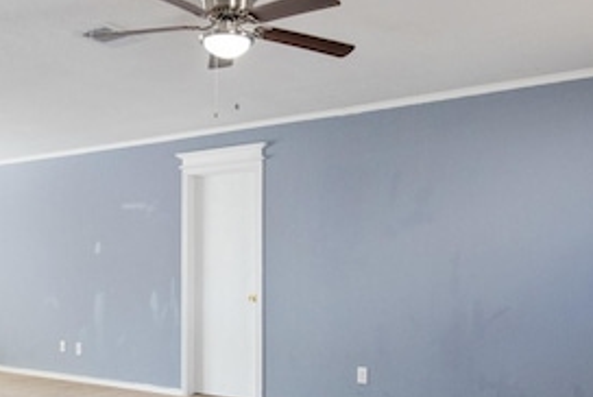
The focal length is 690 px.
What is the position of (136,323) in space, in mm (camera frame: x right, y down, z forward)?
(-1680, 1316, 6966)

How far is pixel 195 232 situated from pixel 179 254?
10.4 inches

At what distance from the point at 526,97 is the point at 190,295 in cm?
346

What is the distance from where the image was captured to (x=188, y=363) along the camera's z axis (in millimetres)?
6553

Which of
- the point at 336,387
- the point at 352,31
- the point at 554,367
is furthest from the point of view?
the point at 336,387

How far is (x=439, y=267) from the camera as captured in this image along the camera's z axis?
17.6 feet

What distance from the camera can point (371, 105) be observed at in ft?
19.0

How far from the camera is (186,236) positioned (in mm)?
6690

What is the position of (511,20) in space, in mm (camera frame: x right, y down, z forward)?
(1130, -922, 3949)

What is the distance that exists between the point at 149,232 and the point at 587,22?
4437mm

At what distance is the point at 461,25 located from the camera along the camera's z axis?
399 centimetres

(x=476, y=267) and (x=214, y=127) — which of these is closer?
(x=476, y=267)

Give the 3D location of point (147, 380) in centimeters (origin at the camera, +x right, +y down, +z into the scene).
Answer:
(-155, 188, 682)

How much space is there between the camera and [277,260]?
615 centimetres

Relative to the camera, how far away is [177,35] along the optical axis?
3.99 meters

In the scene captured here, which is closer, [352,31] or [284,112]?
[352,31]

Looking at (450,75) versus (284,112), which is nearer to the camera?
(450,75)

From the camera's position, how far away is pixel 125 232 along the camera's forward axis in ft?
23.5

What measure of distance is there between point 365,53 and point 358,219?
1726 mm

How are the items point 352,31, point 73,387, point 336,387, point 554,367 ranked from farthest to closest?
point 73,387, point 336,387, point 554,367, point 352,31

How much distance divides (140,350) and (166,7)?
4.31m

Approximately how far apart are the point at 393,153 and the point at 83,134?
3.06 metres

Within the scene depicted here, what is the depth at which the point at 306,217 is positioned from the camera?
19.8 feet
